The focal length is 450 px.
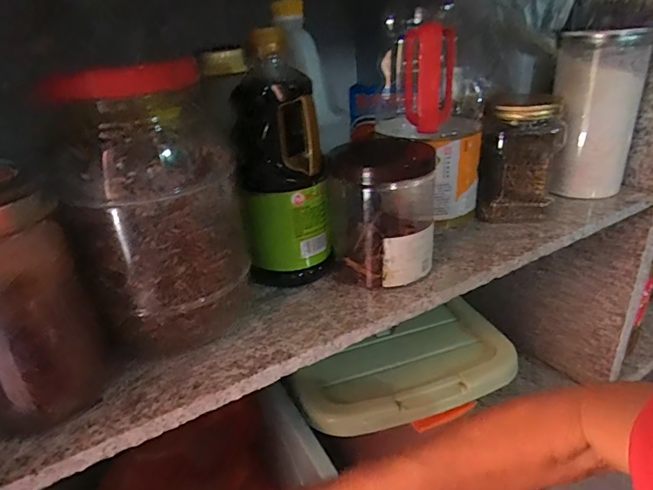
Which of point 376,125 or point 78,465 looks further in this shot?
point 376,125

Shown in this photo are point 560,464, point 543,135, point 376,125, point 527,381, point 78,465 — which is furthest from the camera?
point 527,381

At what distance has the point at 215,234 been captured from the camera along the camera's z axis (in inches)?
12.82

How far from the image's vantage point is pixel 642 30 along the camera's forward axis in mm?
519

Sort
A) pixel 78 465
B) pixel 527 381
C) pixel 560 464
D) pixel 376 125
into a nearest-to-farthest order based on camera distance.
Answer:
1. pixel 78 465
2. pixel 560 464
3. pixel 376 125
4. pixel 527 381

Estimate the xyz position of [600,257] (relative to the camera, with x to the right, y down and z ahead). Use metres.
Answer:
(0.419, 0.019, 0.688)

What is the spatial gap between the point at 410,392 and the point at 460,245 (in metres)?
0.176

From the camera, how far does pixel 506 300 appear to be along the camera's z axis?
2.760 feet

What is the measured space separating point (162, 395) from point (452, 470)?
213 millimetres

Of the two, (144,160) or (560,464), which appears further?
(560,464)

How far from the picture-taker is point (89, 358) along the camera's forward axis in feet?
1.017

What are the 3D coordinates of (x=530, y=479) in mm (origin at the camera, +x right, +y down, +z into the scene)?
(146, 168, 322)

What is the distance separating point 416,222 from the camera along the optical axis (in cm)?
47.4

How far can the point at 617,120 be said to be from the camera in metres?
0.569

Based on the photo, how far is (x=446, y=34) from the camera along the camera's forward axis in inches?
16.53

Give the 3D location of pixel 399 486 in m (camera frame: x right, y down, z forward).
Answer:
(0.052, 0.173, 0.322)

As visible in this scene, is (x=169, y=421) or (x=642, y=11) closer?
(x=169, y=421)

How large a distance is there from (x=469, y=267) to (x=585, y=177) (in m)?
0.270

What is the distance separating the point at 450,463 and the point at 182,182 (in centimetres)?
27.1

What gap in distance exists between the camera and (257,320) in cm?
39.0

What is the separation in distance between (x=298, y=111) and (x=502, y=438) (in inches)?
11.58

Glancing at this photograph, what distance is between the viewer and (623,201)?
576 mm

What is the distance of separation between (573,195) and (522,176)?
0.130 metres
